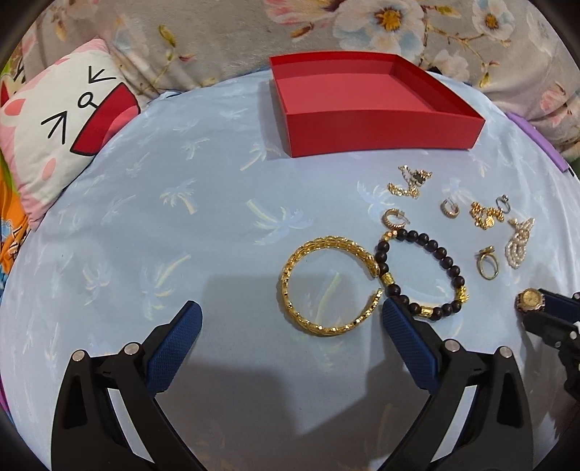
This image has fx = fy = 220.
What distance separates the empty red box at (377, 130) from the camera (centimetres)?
18.2 centimetres
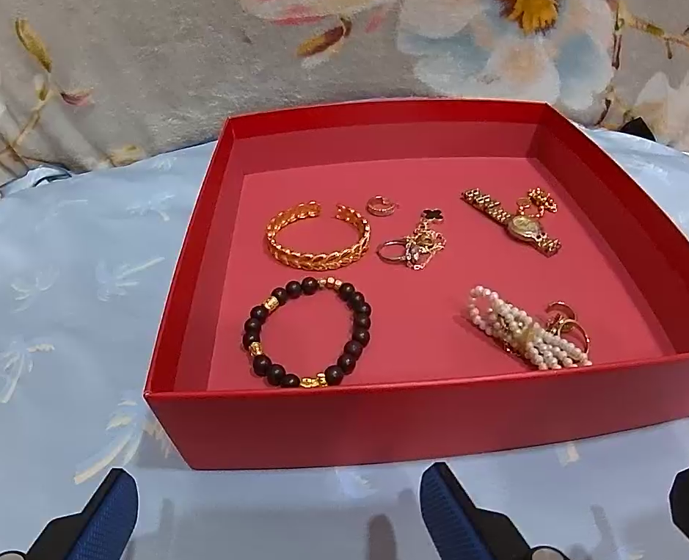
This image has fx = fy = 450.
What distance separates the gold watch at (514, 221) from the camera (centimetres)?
26.0 centimetres
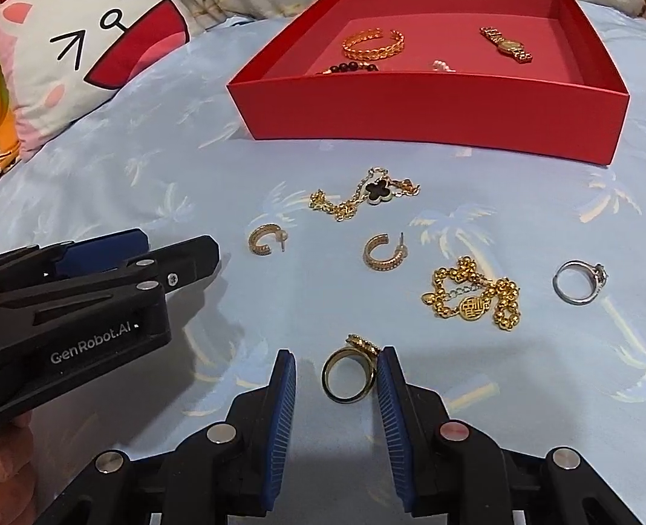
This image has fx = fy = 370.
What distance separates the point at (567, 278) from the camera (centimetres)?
13.3 centimetres
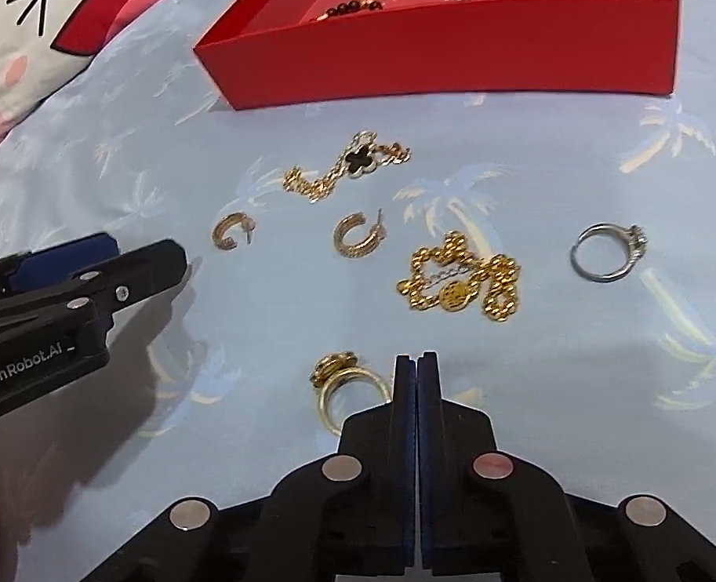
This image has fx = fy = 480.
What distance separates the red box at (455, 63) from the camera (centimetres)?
19.2 centimetres
